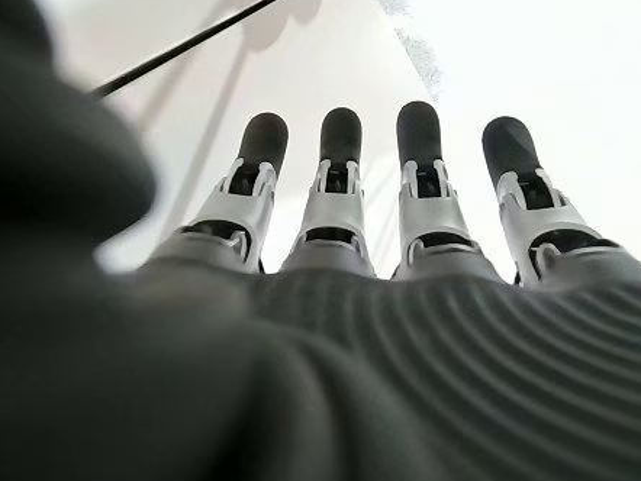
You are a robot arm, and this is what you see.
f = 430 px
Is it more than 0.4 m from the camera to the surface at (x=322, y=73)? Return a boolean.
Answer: False
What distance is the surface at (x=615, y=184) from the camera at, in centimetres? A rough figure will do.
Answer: 50 cm
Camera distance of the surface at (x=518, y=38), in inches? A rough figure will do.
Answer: 16 in
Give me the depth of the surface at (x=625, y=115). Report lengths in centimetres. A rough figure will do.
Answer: 45 cm
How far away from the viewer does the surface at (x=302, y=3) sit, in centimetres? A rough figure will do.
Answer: 26 cm
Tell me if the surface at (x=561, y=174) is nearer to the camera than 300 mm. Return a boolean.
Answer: False
